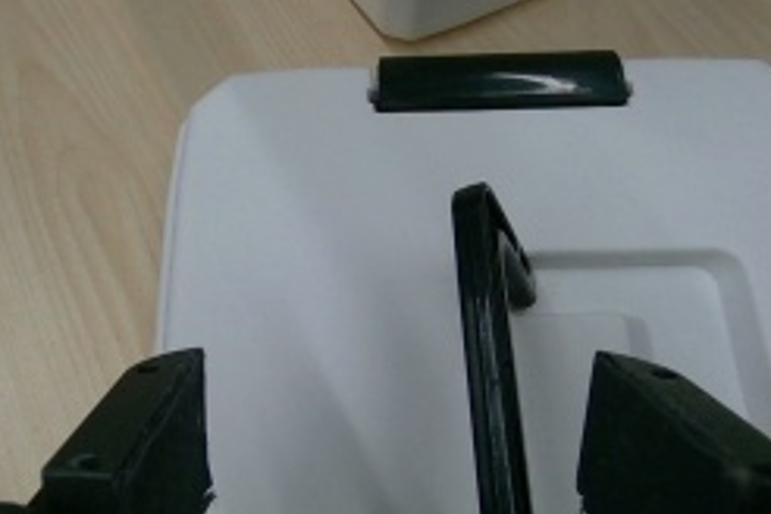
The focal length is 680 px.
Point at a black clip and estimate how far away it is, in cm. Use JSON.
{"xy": [496, 76], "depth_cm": 18.8}
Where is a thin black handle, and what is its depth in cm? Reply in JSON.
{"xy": [490, 440], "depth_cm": 12.0}
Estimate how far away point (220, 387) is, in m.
0.165
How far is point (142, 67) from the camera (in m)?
0.227
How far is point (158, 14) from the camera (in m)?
0.234
